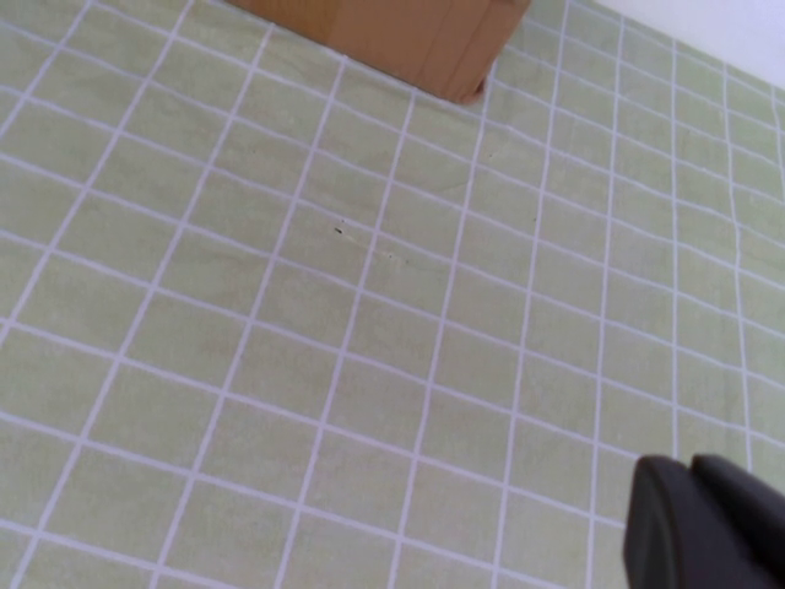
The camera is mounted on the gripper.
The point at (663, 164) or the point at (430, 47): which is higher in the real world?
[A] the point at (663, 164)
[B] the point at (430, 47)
B
